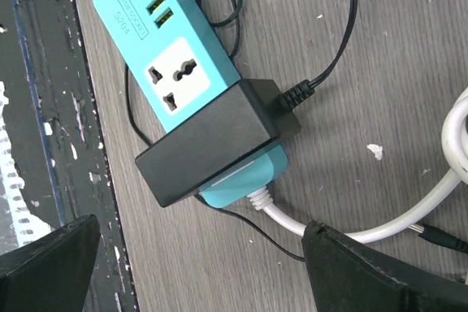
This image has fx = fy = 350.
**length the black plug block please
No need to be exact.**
Along its longest axis, the black plug block measures 8 cm.

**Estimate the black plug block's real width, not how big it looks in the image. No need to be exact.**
The width of the black plug block is 3 cm.

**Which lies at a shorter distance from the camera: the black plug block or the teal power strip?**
Between the black plug block and the teal power strip, the one that comes first in depth is the black plug block.

